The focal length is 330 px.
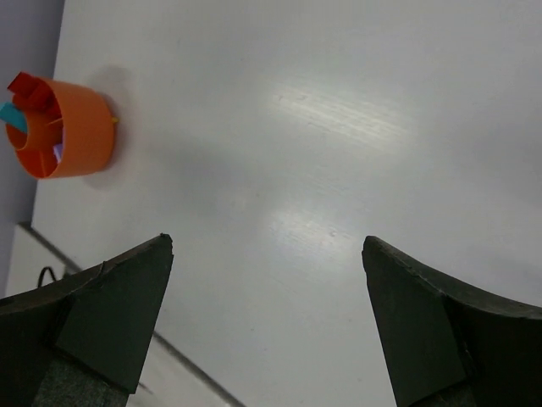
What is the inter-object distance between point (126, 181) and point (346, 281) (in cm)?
38.3

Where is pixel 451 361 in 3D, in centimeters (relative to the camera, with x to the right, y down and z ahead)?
(3.8, 3.5, 7.2)

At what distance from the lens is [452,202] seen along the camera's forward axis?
0.32 m

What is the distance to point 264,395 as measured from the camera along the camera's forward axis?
1.433 feet

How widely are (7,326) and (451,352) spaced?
0.09m

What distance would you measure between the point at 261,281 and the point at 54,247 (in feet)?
1.59

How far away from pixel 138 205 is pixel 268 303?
0.870ft

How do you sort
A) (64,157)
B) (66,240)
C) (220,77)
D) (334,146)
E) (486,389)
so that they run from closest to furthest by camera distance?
1. (486,389)
2. (334,146)
3. (220,77)
4. (64,157)
5. (66,240)

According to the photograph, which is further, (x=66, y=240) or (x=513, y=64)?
(x=66, y=240)

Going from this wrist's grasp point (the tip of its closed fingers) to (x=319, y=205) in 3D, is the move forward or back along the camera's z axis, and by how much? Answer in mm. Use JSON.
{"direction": "forward", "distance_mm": 232}

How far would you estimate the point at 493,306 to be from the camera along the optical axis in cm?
7.1

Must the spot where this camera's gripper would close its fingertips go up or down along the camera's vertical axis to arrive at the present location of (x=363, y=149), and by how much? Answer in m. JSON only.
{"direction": "up", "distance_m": 0.073}

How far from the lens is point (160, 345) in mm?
524

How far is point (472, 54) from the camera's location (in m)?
0.30

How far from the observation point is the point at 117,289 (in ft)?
0.33

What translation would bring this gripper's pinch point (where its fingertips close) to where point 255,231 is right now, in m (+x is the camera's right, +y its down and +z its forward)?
(-0.023, 0.020, 0.276)

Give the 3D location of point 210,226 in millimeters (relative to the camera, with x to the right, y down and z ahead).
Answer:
(-93, 35, 461)

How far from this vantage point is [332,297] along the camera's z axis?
1.251 feet

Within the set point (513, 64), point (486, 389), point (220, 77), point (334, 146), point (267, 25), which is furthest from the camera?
point (220, 77)

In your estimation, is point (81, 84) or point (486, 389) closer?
point (486, 389)

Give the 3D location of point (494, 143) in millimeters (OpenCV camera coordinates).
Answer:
(195, -52, 296)

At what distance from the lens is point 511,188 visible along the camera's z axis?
11.51 inches

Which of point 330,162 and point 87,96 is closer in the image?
point 330,162

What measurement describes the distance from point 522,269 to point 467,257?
0.143 feet

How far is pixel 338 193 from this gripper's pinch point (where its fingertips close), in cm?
23.3

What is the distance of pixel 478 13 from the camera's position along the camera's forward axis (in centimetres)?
29.4

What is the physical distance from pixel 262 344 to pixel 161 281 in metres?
0.33
